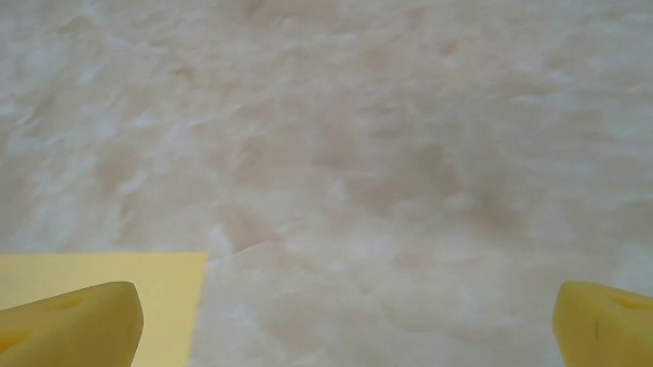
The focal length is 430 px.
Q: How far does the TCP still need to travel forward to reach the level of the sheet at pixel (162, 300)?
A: 0.13 m forward.
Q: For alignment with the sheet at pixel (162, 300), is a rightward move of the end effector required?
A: no
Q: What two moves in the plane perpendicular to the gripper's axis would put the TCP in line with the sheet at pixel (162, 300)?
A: 0.12 m left; 0.13 m down.
